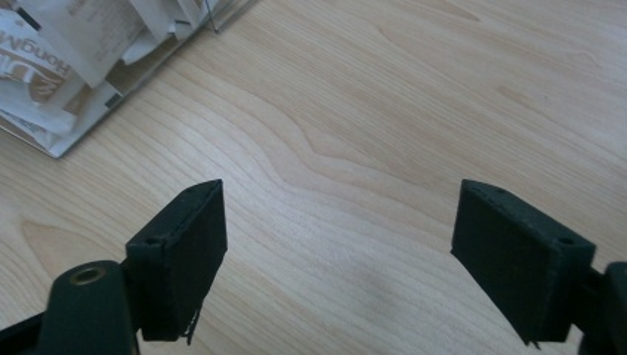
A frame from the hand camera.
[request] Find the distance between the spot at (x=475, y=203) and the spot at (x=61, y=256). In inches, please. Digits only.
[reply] 7.4
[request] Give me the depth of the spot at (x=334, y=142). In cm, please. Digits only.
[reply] 18.8
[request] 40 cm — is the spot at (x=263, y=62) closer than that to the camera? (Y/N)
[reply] Y
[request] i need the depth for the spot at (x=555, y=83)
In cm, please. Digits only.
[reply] 20.8
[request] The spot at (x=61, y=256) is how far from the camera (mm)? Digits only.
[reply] 160
